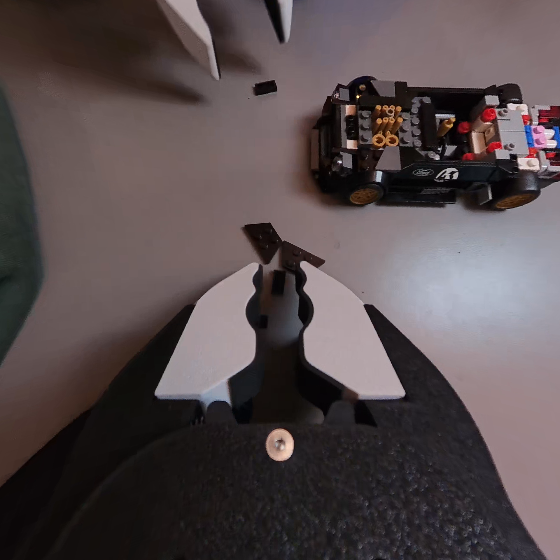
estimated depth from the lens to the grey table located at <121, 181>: 0.167 m
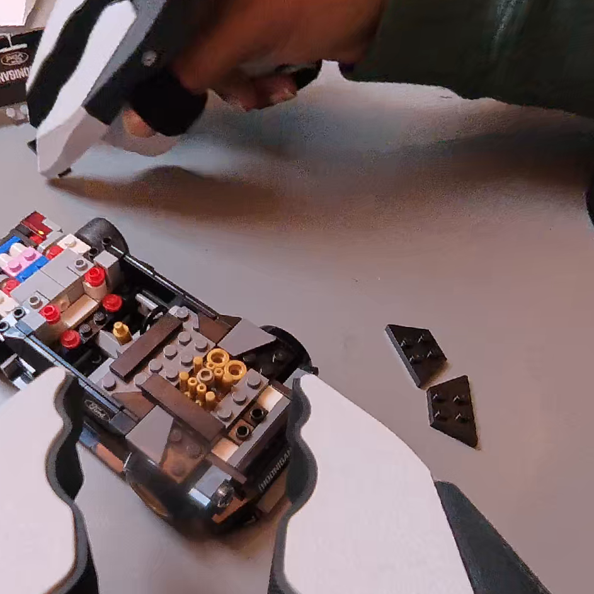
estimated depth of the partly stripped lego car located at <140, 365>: 0.175 m
